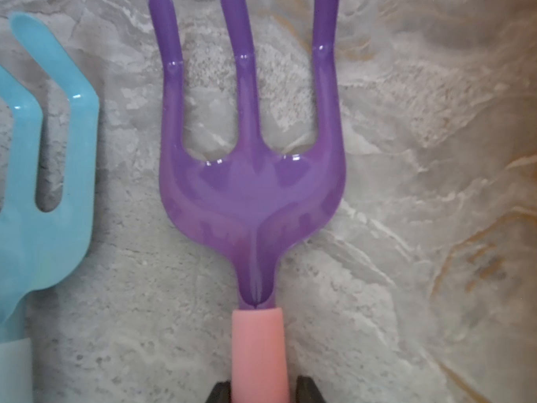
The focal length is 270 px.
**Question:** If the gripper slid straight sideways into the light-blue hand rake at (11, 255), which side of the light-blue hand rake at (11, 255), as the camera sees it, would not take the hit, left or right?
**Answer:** left

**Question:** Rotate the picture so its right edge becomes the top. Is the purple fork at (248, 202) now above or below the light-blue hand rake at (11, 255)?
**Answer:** above

